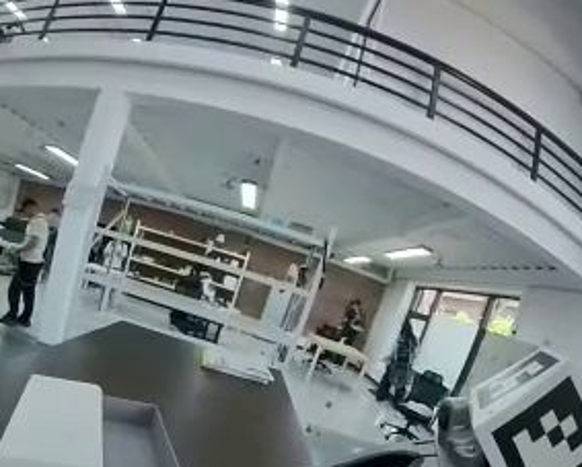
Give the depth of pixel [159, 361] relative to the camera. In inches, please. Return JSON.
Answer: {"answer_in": 36.5}
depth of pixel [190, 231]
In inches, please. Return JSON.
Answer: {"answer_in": 215.6}
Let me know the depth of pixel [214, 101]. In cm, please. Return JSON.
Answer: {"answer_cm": 264.6}
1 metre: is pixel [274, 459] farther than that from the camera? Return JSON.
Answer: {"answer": false}
